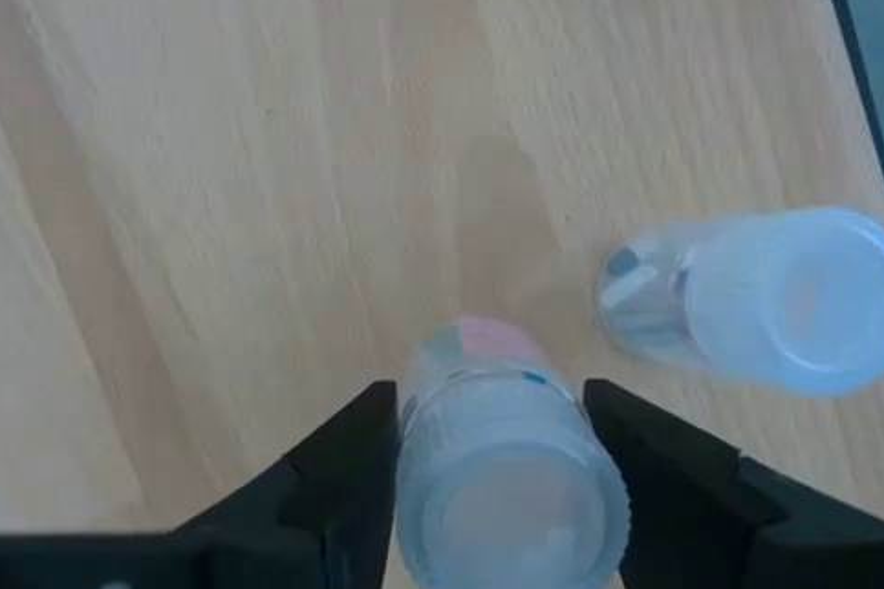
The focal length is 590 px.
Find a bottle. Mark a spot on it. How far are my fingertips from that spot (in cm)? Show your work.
Where the fingertips would meet: pixel (484, 415), depth ≈ 10.9 cm
Bottle: pixel (513, 498), depth ≈ 7.8 cm
Forward = object depth - fingertip depth = 7.8 - 10.9 = -3.1 cm
Right of the fingertips ≈ 0.1 cm
Down from the fingertips ≈ 0.6 cm
Distance = sqrt(forward^2 + right^2 + down^2) = sqrt((-3.1)^2 + 0.1^2 + 0.6^2) = 3.2 cm
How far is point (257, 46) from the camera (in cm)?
14.5
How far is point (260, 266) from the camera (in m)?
0.15
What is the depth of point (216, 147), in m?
0.14
